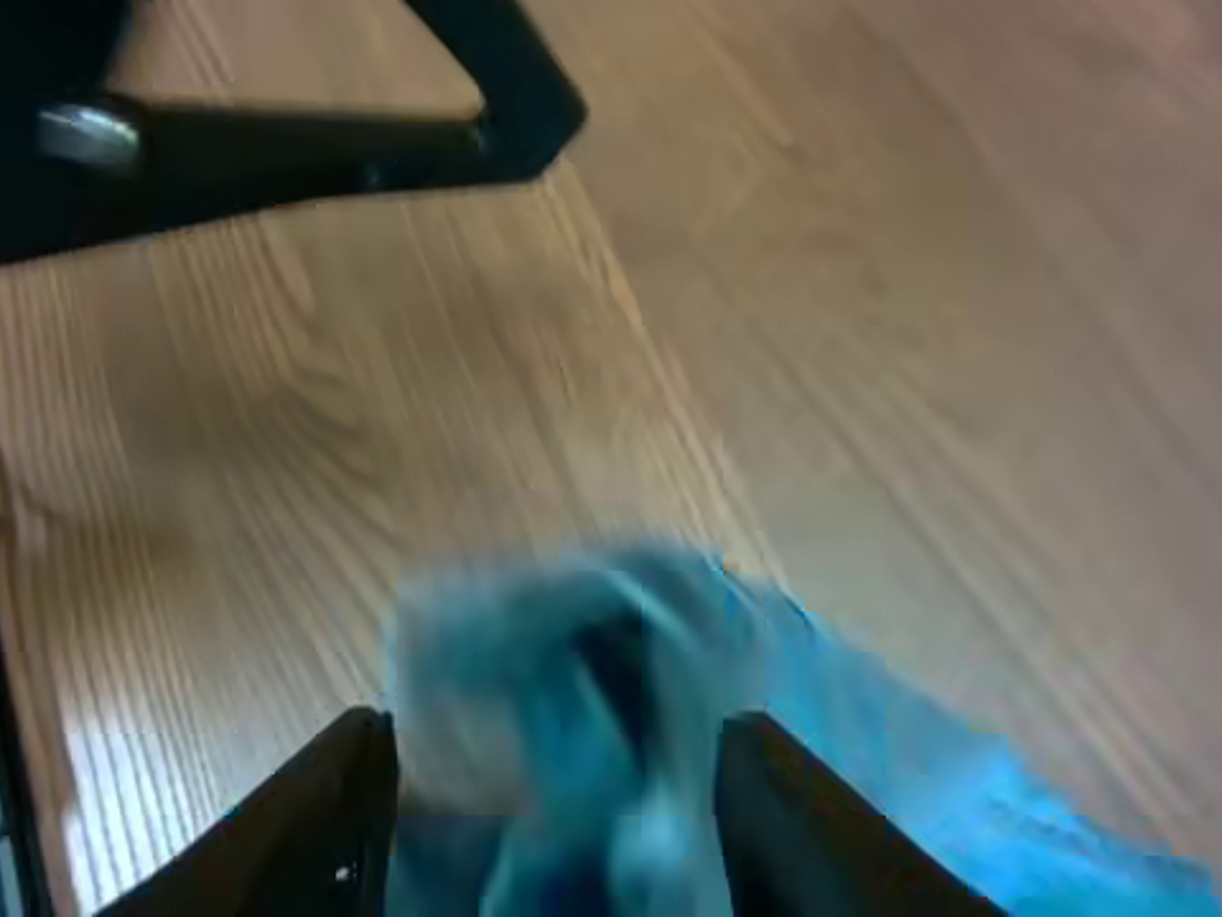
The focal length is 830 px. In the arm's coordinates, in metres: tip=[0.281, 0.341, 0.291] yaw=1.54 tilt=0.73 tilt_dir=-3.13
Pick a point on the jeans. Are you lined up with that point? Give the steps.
Jeans: pixel (586, 638)
Going straight down, the gripper lands at: (583, 724)
Gap right in the picture ≈ 0.002 m
Gap up in the picture ≈ 0.039 m
Picture right, in the arm's axes = (cos(yaw), sin(yaw)) = (cos(1.54), sin(1.54)) = (0.031, 1.000)
Picture up, in the arm's axes = (-sin(yaw), cos(yaw)) = (-1.000, 0.031)
Move = gap right × picture right + gap up × picture up = 0.002 × (0.031, 1.000) + 0.039 × (-1.000, 0.031) = (-0.039, 0.003) m
Target = tip + move = (0.281, 0.341) + (-0.039, 0.003) = (0.242, 0.344) m
Length of the move = √((-0.039)² + 0.003²) = 0.039 m
Lined up (within 0.02 m)? 0.039 ≥ 0.02, so no
